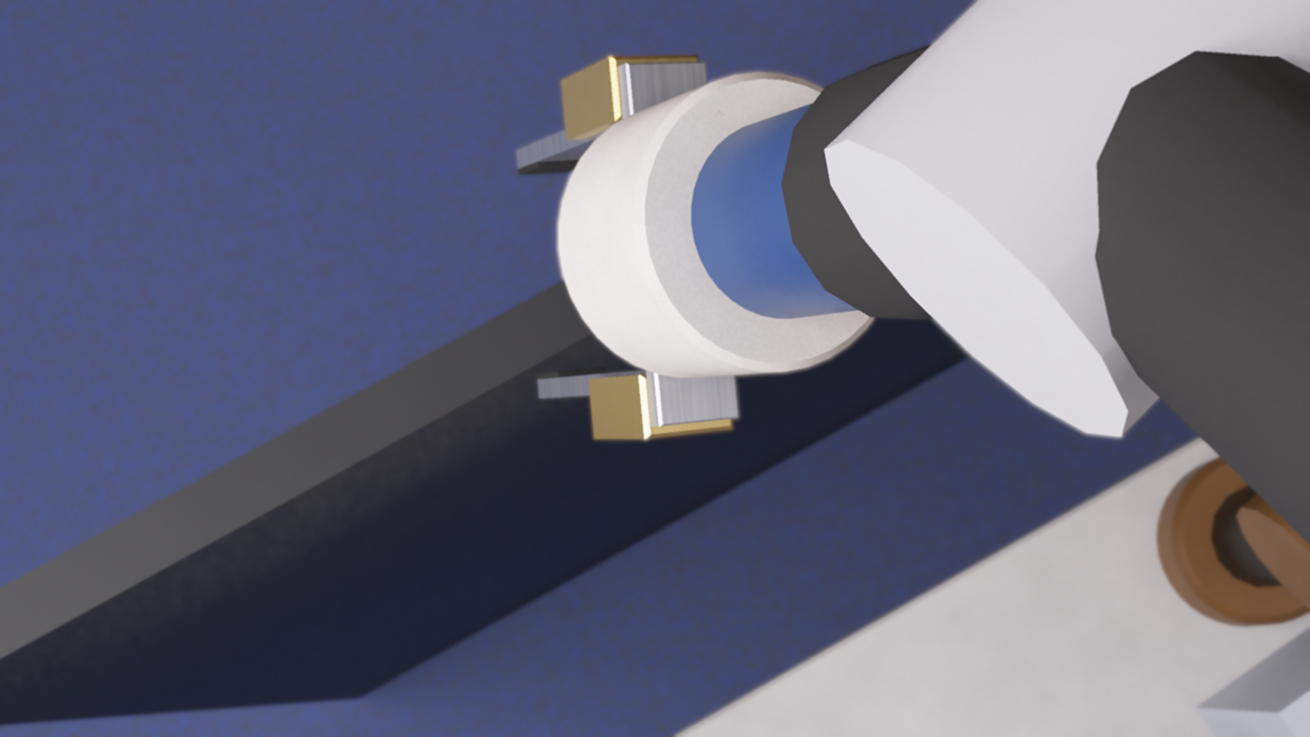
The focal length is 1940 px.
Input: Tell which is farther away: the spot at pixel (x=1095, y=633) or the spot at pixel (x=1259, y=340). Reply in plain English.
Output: Comparing the spot at pixel (x=1095, y=633) with the spot at pixel (x=1259, y=340), the object at greater depth is the spot at pixel (x=1095, y=633).
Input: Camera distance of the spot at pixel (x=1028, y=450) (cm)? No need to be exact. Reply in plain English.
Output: The spot at pixel (x=1028, y=450) lies at roughly 162 cm from the camera.
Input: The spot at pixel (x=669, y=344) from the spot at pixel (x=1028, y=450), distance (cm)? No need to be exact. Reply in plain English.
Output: The direct distance between the spot at pixel (x=669, y=344) and the spot at pixel (x=1028, y=450) works out to 124 cm.
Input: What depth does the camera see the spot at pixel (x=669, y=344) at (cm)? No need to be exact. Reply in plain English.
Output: Measured from the camera, the spot at pixel (x=669, y=344) is 42 cm away.
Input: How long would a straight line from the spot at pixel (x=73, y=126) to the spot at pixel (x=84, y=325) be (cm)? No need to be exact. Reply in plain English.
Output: A string stretched from the spot at pixel (x=73, y=126) to the spot at pixel (x=84, y=325) would measure 17 cm.
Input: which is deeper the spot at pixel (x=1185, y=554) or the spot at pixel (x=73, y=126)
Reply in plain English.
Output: Between the spot at pixel (x=1185, y=554) and the spot at pixel (x=73, y=126), the object deeper in the scene is the spot at pixel (x=73, y=126).
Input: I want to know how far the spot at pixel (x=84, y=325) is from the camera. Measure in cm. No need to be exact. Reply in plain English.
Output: The z-distance from the camera to the spot at pixel (x=84, y=325) is 164 cm.
